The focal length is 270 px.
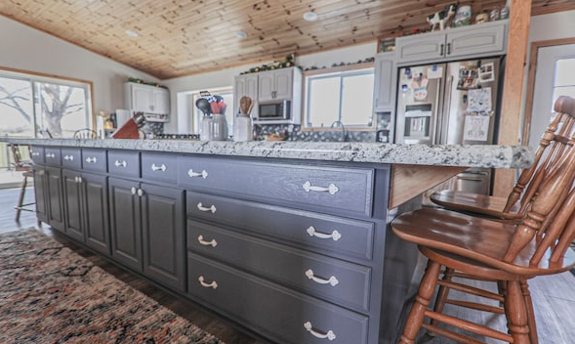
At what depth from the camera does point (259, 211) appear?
1.10 meters

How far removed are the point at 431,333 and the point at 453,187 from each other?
6.65 ft

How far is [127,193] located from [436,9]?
397 cm

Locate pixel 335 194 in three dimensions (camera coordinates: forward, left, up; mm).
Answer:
(905, -158, -76)

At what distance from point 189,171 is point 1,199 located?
16.1ft

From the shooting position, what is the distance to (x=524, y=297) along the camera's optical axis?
1223mm

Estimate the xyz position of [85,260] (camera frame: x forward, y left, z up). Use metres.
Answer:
(1.99, 1.53, -0.67)

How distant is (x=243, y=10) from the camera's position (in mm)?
3903

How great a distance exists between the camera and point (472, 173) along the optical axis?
2.84 meters

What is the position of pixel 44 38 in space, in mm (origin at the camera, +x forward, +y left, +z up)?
(5222, 4885, 2675)

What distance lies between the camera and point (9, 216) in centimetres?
315

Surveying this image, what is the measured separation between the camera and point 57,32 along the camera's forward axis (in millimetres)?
5234

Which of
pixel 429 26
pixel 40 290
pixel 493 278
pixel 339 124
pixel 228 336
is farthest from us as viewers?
pixel 339 124

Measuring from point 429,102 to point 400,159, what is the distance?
2691mm

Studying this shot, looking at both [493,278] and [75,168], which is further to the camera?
[75,168]

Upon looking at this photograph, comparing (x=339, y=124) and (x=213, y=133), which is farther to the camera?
(x=339, y=124)

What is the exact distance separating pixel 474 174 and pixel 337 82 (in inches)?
101

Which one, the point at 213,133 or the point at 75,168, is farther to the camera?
the point at 75,168

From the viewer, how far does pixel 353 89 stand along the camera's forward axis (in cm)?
442

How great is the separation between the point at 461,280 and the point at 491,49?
2256 millimetres

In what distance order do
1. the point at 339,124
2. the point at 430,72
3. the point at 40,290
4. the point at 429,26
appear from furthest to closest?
the point at 339,124 > the point at 429,26 > the point at 430,72 > the point at 40,290

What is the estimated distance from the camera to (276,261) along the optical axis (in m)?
1.06

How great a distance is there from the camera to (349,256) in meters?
0.90
